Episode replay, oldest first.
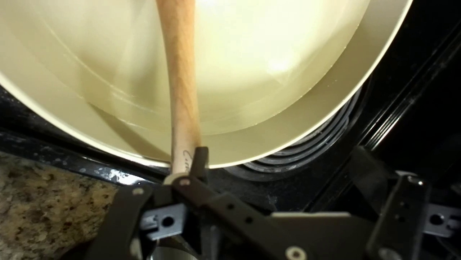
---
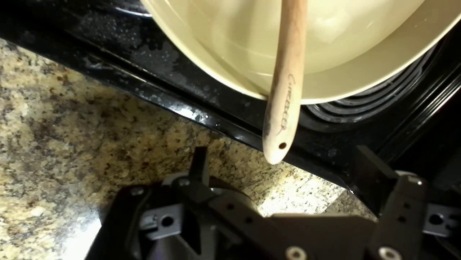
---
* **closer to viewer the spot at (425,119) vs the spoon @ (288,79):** spoon @ (288,79)
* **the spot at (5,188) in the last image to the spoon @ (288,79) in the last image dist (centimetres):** 32.1
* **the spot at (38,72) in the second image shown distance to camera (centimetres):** 23.6
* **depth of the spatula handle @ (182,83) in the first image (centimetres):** 16.0
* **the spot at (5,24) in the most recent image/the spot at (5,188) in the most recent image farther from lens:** spot at (5,188) in the most recent image
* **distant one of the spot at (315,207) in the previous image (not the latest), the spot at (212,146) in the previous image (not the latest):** spot at (315,207) in the previous image (not the latest)
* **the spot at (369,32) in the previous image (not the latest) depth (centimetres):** 22.6
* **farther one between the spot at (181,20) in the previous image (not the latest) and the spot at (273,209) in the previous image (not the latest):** spot at (273,209) in the previous image (not the latest)
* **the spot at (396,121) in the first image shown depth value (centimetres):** 36.8
